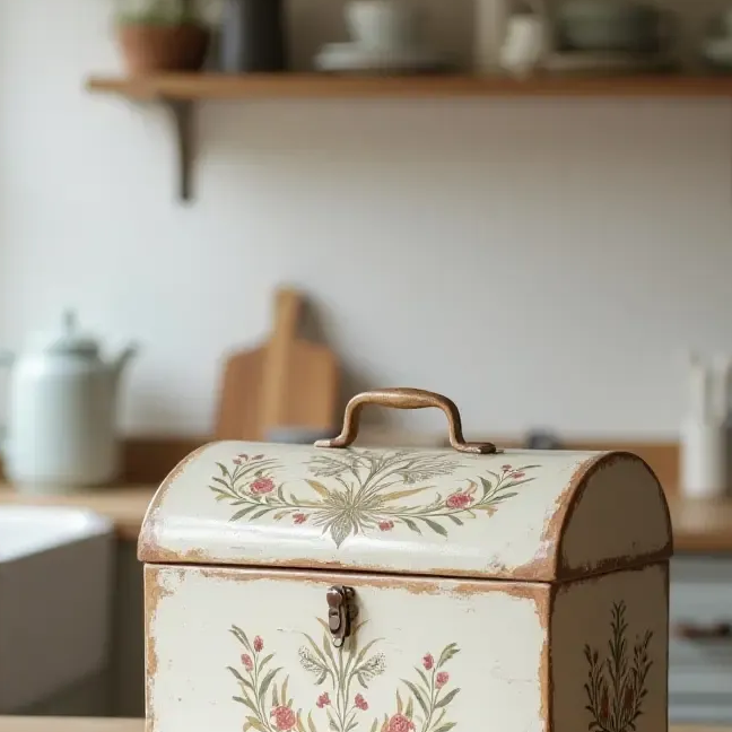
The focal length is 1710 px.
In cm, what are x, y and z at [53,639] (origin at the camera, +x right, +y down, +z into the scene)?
(-49, 43, 270)

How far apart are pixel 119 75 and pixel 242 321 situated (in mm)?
558

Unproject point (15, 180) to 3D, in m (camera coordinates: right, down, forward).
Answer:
(-0.72, -0.38, 3.47)

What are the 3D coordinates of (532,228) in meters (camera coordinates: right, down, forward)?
(0.33, -0.27, 3.36)

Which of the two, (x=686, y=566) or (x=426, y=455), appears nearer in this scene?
(x=426, y=455)

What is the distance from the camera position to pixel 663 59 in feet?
10.2

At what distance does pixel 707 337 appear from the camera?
11.0 feet

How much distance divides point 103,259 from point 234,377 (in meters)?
0.37

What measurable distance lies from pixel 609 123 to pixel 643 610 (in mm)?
2379

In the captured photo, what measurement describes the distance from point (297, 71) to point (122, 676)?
4.03 feet

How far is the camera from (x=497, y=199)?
337 centimetres

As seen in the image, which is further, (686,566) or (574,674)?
(686,566)

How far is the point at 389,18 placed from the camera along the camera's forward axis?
10.1 feet

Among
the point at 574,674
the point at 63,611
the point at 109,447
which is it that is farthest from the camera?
the point at 109,447

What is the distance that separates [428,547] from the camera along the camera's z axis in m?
1.00

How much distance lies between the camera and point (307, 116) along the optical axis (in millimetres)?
3395

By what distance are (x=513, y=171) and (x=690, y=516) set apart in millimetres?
830

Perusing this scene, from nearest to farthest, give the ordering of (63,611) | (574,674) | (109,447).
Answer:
(574,674)
(63,611)
(109,447)

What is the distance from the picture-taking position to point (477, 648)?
3.23 feet

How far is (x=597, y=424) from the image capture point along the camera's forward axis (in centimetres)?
336

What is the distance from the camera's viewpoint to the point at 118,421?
11.2ft

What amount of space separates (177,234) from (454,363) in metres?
0.61

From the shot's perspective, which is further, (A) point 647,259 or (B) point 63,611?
(A) point 647,259
